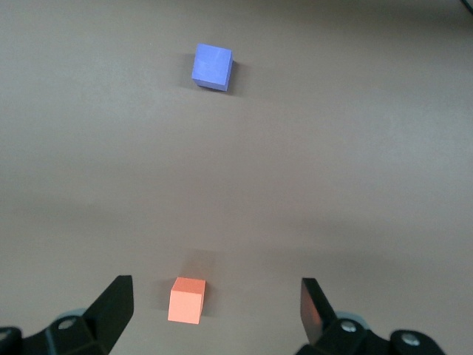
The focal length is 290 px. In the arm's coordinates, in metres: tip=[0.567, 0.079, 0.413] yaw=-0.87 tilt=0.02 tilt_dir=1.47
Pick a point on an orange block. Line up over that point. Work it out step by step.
Orange block: at (186, 301)
Where the gripper would land: (233, 186)
Offset right in the image ≈ -0.095 m
Offset up in the image ≈ -0.216 m
Image right, in the arm's axes = (cos(yaw), sin(yaw)) = (cos(-0.87), sin(-0.87)) = (0.645, -0.764)
Image up, in the arm's axes = (-sin(yaw), cos(yaw)) = (0.764, 0.645)
Move = offset right × image right + offset up × image up = -0.095 × (0.645, -0.764) + (-0.216) × (0.764, 0.645) = (-0.226, -0.067) m
Target = tip + move = (0.567, 0.079) + (-0.226, -0.067) = (0.341, 0.012) m
Distance to move = √((-0.226)² + (-0.067)²) = 0.236 m
Lined up to begin with (within 0.02 m)? 0.236 ≥ 0.02, so no
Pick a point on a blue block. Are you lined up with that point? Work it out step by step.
Blue block: at (212, 63)
Where the gripper would land: (233, 186)
Offset right in the image ≈ -0.033 m
Offset up in the image ≈ 0.225 m
Image right, in the arm's axes = (cos(yaw), sin(yaw)) = (cos(-0.87), sin(-0.87)) = (0.645, -0.764)
Image up, in the arm's axes = (-sin(yaw), cos(yaw)) = (0.764, 0.645)
Move = offset right × image right + offset up × image up = -0.033 × (0.645, -0.764) + 0.225 × (0.764, 0.645) = (0.151, 0.170) m
Target = tip + move = (0.567, 0.079) + (0.151, 0.170) = (0.718, 0.249) m
Distance to move = √(0.151² + 0.170²) = 0.227 m
Lined up (within 0.02 m)? 0.227 ≥ 0.02, so no
